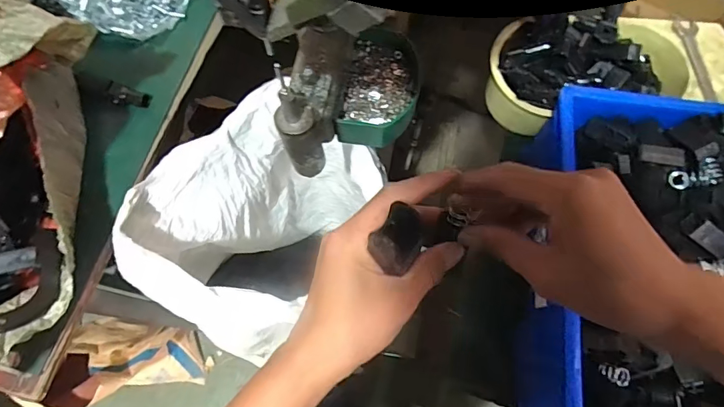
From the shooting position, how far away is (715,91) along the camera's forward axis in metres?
0.495

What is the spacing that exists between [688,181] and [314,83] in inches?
14.07

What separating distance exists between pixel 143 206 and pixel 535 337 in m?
0.504

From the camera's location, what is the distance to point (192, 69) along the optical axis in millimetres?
610

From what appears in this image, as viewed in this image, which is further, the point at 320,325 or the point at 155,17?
the point at 155,17

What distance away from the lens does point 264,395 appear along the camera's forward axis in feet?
0.878

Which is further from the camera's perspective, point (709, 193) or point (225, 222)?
point (225, 222)

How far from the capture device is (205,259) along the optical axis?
37.62 inches

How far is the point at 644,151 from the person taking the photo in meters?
0.444

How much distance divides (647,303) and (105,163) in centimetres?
60.4

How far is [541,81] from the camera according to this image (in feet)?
1.652

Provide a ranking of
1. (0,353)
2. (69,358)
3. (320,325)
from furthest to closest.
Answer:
(69,358) → (0,353) → (320,325)

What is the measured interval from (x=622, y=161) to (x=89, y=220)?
2.011 ft

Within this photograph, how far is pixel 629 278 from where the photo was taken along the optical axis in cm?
21.9

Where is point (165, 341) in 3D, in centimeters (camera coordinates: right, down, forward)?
(-48.6, 34.1, 112.3)

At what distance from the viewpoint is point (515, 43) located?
0.514 meters

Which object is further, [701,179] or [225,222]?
[225,222]

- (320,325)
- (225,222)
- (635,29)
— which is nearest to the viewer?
(320,325)

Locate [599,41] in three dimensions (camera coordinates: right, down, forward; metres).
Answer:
(0.261, -0.179, 0.500)

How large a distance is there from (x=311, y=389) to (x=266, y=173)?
1.607 feet

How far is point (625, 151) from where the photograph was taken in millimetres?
449

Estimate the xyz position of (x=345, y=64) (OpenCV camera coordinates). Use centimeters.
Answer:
(-1.9, -15.4, 50.3)

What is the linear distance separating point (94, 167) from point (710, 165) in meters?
0.679
